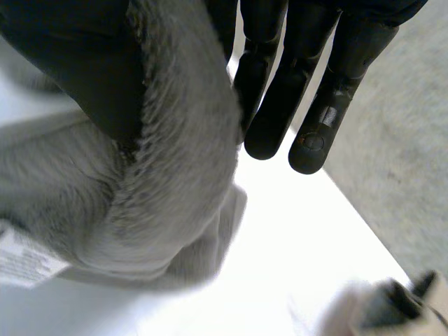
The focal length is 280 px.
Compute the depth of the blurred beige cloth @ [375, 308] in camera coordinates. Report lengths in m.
0.321 m
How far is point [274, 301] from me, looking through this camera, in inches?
12.6 in
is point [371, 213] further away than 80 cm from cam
no
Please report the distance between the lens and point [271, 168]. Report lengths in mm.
487 mm
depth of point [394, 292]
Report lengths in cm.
34.1 cm
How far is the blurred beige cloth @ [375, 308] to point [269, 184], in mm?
216 mm
